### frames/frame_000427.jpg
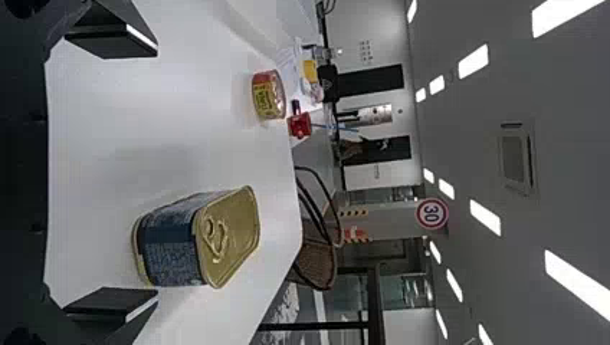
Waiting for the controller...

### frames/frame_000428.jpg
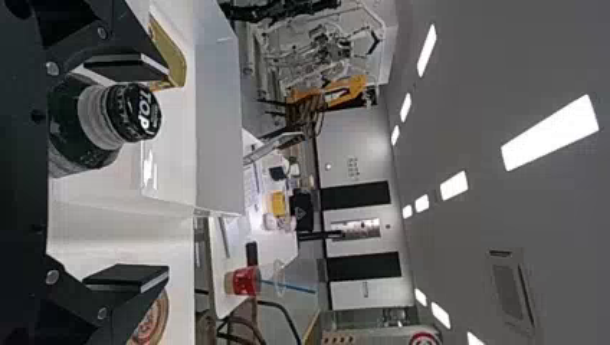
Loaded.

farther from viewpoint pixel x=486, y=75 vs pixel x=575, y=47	Pixel x=486, y=75.
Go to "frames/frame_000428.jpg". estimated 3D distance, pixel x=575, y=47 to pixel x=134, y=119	3.0 meters.
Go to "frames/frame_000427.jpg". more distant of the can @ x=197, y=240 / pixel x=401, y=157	Pixel x=401, y=157.
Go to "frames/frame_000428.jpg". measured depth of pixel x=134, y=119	0.2 meters.
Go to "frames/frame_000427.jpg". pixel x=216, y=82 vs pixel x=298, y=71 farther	Pixel x=298, y=71.
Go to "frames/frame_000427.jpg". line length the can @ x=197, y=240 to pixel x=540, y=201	4.1 meters.
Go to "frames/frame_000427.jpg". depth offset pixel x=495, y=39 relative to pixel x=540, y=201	0.6 meters.
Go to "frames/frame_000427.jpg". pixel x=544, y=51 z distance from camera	3.0 meters.
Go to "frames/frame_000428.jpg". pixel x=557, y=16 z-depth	2.4 meters.
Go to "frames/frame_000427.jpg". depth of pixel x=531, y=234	3.6 meters.
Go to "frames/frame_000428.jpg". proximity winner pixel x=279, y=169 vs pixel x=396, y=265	Pixel x=279, y=169.
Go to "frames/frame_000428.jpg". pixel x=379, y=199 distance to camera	8.6 meters.
